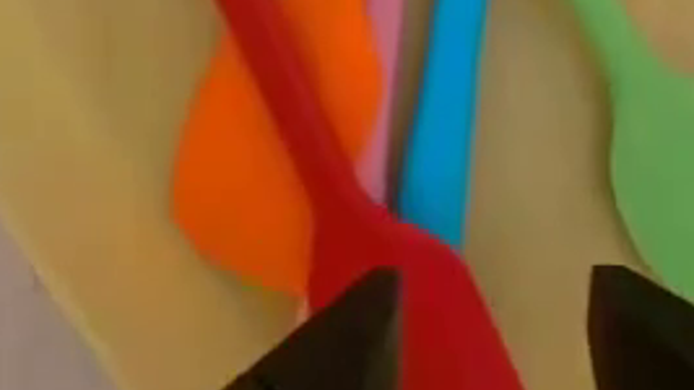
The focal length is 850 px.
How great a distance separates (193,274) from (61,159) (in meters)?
0.039

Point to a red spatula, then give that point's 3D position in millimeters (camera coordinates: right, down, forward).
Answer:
[258,27], at (-18, -35, 176)

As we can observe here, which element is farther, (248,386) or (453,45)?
(453,45)

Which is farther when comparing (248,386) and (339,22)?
(339,22)

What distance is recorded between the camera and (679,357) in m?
0.076

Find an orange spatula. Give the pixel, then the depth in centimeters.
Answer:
(318, 35), 17.6 centimeters

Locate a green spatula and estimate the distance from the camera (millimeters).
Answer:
[632,68], 190 millimeters

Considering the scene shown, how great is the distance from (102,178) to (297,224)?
4.6 centimetres

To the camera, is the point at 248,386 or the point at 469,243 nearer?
the point at 248,386

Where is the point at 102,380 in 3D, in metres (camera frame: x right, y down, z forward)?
(-0.055, 0.042, 0.197)

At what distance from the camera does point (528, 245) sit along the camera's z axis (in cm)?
20.0

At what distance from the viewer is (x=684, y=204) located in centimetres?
19.6

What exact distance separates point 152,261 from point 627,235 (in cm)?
11.2

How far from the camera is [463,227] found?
19.8 centimetres

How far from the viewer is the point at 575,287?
20.1 cm

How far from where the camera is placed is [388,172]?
0.611 ft

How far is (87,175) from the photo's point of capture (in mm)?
192

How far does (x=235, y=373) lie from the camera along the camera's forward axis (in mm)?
197

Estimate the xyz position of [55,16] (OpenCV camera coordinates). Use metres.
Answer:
(-0.064, -0.039, 0.188)
